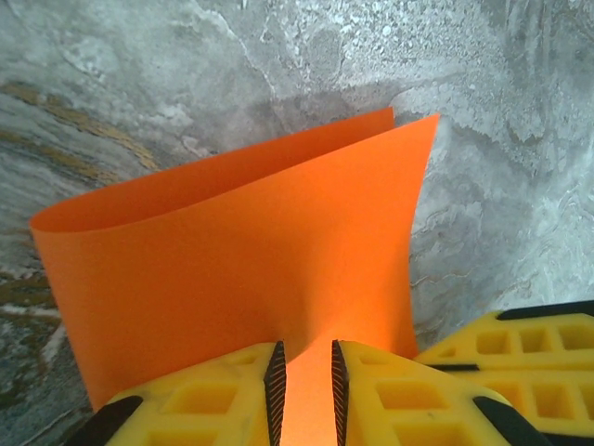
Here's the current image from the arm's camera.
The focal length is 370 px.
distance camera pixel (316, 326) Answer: Looks like 9.9 cm.
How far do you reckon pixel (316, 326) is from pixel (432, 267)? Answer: Approximately 5.7 cm.
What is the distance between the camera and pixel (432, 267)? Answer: Close to 13.3 cm.
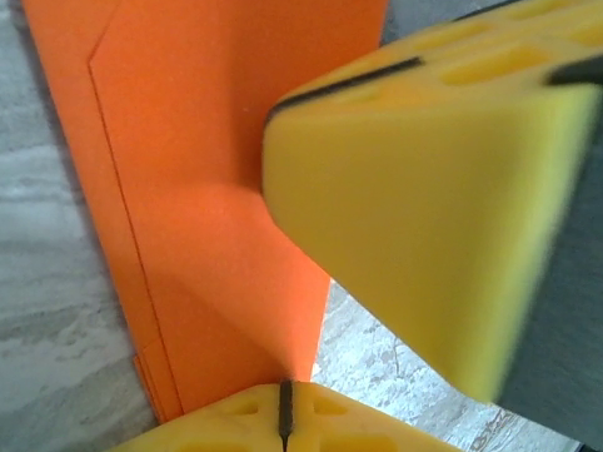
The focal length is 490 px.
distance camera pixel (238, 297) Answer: Looks like 7.8 cm.
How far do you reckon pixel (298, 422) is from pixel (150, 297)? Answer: Approximately 2.9 cm.
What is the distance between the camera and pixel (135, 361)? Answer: Close to 7.1 cm.
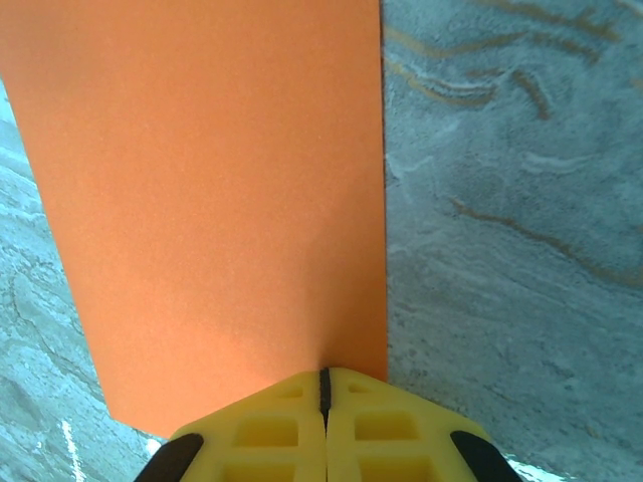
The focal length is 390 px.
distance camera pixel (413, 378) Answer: Looks like 8.4 cm.
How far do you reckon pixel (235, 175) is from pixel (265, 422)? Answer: Approximately 4.8 cm.
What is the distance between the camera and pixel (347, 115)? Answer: Close to 6.9 cm.
